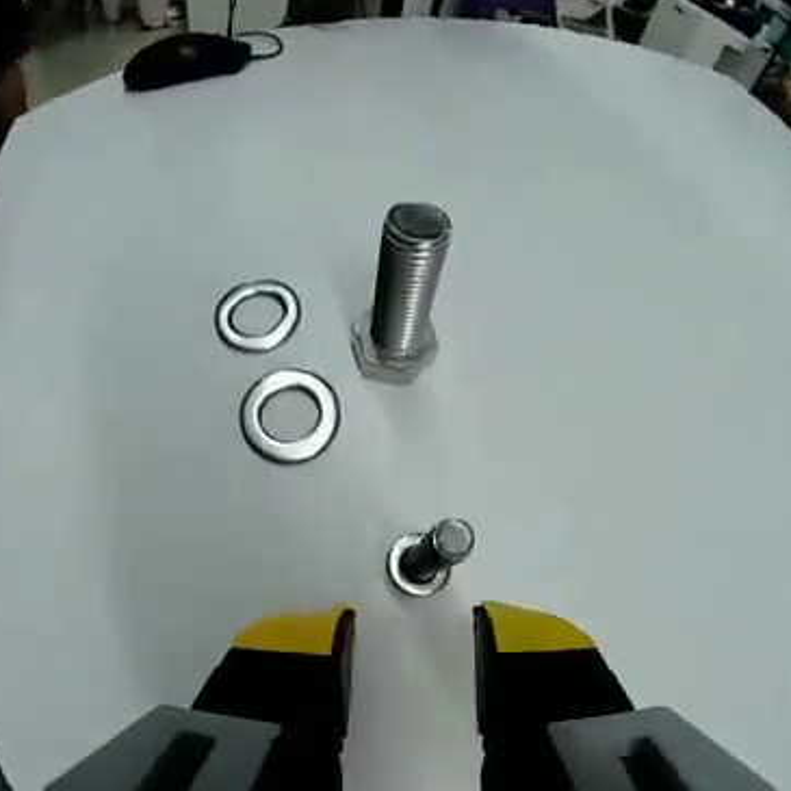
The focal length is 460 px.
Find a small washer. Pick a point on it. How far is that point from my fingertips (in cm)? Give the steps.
Where the fingertips would meet: pixel (434, 591), depth ≈ 12.8 cm
Small washer: pixel (302, 451), depth ≈ 15.7 cm
Forward = object depth − fingertip depth = 15.7 − 12.8 = 2.9 cm
Right of the fingertips ≈ -4.4 cm
Down from the fingertips ≈ -3.9 cm
Straight-line distance = √(forward² + right² + down²) = √(2.9² + (-4.4)² + (-3.9)²) = 6.6 cm
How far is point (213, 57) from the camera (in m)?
0.268
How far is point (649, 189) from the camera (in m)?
0.262
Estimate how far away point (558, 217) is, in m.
0.229
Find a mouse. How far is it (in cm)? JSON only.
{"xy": [185, 57], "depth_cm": 25.9}
